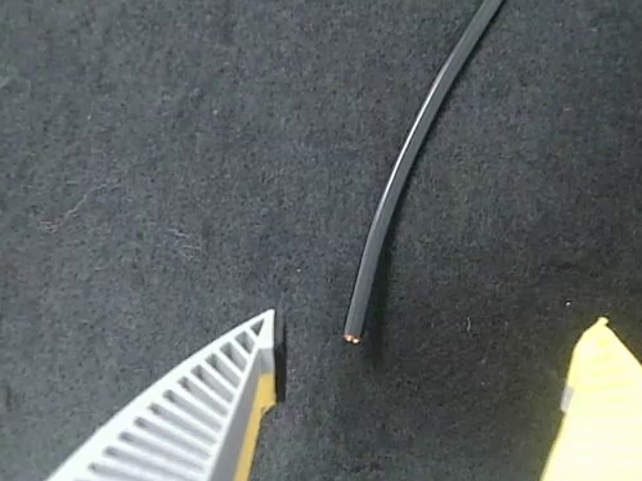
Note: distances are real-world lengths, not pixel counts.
| the spot at x=269, y=434 ↔ the spot at x=391, y=387 distance | 34 millimeters. |
| the spot at x=273, y=302 ↔ the spot at x=507, y=286 distance | 62 millimeters. |
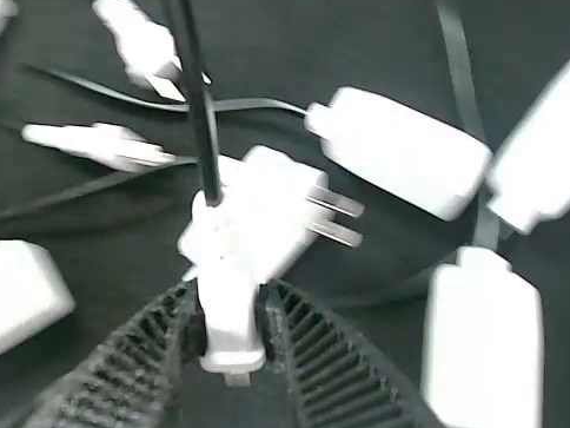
| the spot at x=258, y=409 ↔ the spot at x=457, y=178 distance | 104 millimeters. |
| the spot at x=476, y=393 ↔ the spot at x=396, y=111 distance | 93 millimeters. |
